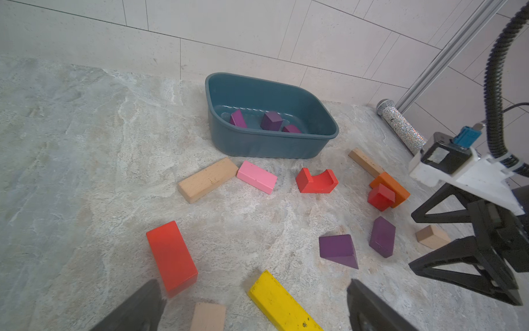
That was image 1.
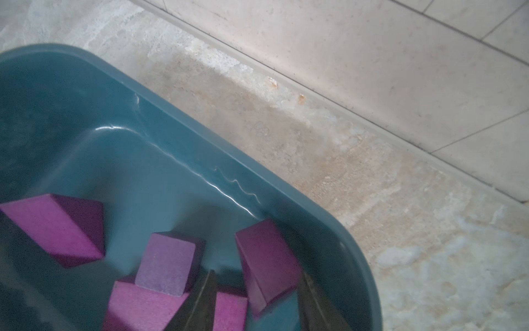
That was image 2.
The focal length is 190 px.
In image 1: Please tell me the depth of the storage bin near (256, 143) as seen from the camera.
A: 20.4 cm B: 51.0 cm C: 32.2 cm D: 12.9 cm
C
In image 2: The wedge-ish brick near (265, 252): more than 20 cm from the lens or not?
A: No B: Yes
A
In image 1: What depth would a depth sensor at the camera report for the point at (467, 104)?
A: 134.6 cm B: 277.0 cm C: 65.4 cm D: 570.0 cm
C
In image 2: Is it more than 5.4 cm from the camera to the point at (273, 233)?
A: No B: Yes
B
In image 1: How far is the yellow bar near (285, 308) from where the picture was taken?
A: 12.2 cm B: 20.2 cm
B
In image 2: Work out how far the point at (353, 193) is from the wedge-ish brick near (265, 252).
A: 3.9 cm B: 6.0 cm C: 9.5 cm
C
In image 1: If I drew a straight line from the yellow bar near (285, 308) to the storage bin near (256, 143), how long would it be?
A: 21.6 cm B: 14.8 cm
A
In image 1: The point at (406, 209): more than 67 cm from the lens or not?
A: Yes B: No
B
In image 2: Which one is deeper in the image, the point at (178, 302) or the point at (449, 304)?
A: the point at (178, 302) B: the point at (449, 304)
B
